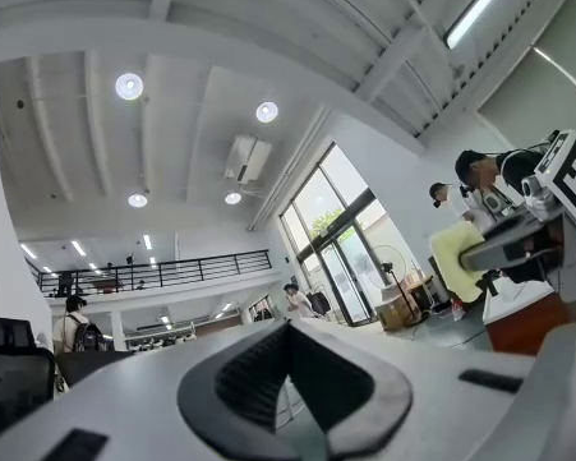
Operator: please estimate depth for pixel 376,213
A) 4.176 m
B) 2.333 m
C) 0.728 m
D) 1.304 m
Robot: A
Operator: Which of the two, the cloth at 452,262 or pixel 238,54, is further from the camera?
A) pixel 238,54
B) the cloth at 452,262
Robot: A
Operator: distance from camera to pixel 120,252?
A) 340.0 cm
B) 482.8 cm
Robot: B
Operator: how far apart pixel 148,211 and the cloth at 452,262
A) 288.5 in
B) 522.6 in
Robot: A
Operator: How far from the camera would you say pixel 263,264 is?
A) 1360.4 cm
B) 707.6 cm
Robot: B
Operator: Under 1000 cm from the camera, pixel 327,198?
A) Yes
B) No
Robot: A
